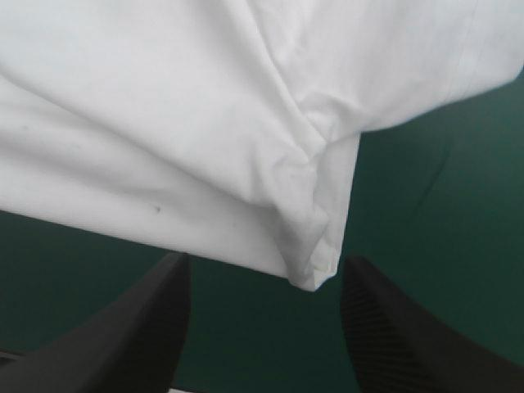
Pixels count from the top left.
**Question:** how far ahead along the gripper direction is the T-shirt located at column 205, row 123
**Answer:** Around 6.4 cm.

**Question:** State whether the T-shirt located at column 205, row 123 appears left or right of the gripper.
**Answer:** Left.

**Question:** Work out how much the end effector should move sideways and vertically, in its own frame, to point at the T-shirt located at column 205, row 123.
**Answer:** Left 2.5 cm, then up 3.5 cm.

